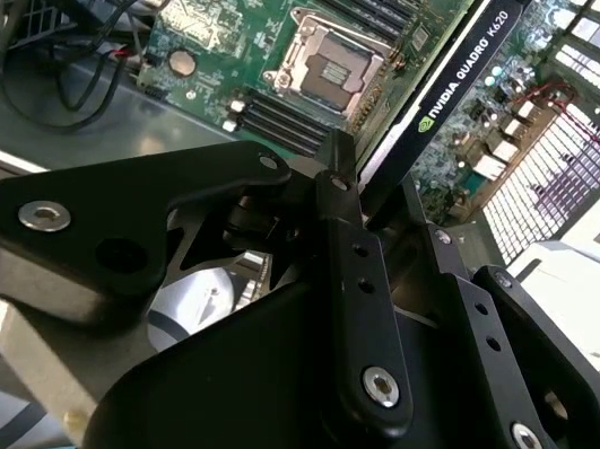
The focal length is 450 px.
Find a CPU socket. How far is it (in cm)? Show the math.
Location: (332, 61)
Edge pixels: (308, 99), (343, 26)
Size in the image = sqrt((343 - 308)^2 + (99 - 26)^2) = 81 px
Real size ≈ 6.6 cm
Depth = focal length * real size / size in the image = 450 * 6.6 / 81 = 36.7 cm
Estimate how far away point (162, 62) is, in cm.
36.4
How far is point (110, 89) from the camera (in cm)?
31.5
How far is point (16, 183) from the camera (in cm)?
6.9
